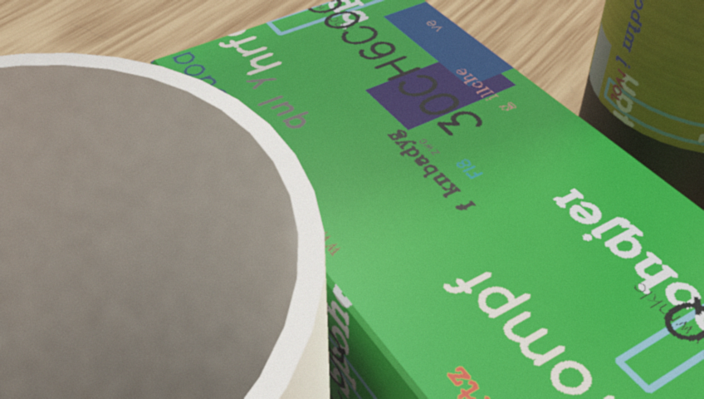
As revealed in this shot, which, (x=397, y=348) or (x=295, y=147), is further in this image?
(x=295, y=147)

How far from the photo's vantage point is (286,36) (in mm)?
185

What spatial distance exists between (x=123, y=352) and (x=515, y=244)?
8.5 centimetres

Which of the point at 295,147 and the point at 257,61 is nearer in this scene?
the point at 295,147

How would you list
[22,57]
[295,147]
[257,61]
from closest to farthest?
1. [22,57]
2. [295,147]
3. [257,61]

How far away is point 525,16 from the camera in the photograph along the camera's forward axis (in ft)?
1.099

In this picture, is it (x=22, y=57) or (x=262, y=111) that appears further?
(x=262, y=111)

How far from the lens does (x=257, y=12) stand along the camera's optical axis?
33.7 cm

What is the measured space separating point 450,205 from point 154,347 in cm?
6.9

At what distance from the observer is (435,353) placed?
125 millimetres

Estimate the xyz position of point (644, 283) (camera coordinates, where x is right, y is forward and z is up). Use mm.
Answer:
(47, 134, -13)

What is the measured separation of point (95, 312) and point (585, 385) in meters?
0.094

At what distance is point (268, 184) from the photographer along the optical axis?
11.3 centimetres

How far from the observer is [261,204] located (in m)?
0.120

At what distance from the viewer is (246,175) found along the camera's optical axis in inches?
4.72

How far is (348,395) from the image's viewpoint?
148 mm

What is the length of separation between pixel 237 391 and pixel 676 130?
0.417 feet

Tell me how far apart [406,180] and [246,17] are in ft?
0.663

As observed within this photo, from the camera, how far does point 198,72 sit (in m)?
0.175

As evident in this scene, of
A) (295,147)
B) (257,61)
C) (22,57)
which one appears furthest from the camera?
(257,61)

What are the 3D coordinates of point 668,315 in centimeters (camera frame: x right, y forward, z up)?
(4.9, 13.0, -1.8)

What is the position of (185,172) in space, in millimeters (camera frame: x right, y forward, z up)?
(-26, 132, 4)

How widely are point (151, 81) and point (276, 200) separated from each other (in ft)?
0.088
